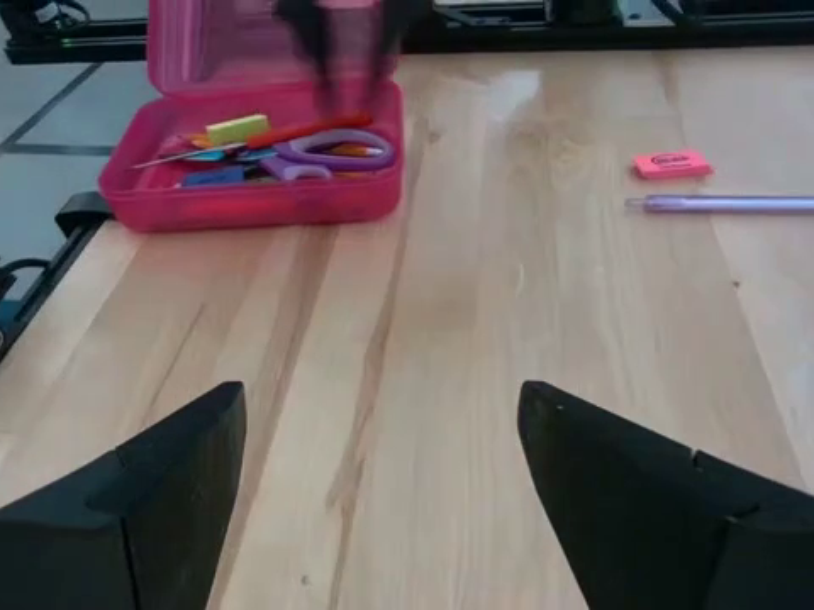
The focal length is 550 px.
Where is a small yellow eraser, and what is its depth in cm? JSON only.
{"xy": [229, 133], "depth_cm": 43.8}
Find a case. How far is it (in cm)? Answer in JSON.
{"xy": [229, 73], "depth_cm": 48.8}
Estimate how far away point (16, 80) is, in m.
2.755
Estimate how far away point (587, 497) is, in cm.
8.3
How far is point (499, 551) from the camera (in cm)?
22.8
